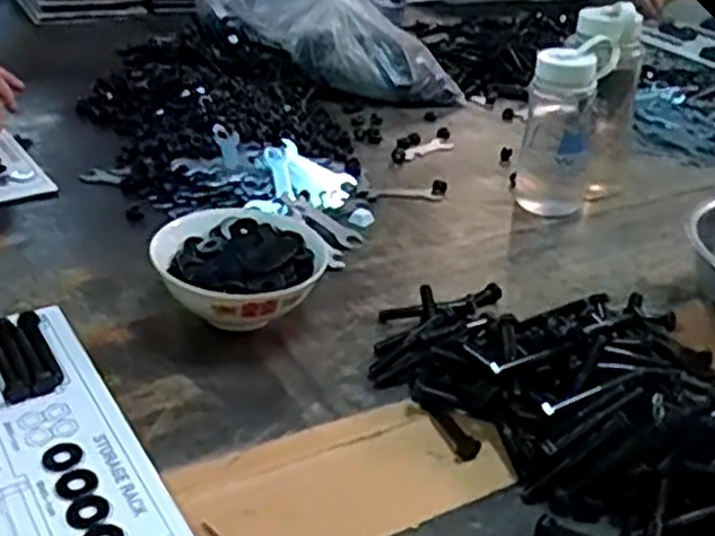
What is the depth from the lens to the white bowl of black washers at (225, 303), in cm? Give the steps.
Opposite edges: (148, 256), (329, 256)
Actual span across the line of sight ≈ 14.8 cm
Apparent span = 329 - 148 = 181 px
Focal length ≈ 830 px
Distance = focal length * actual span / apparent span = 830 * 14.8 / 181 = 67.9 cm
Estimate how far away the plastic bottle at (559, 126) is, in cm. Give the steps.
Opposite edges: (593, 35), (549, 218)
Actual span across the line of sight ≈ 20.2 cm
Apparent span = sqrt((593 - 549)^2 + (218 - 35)^2) = 188 px
Distance = focal length * actual span / apparent span = 830 * 20.2 / 188 = 89.2 cm
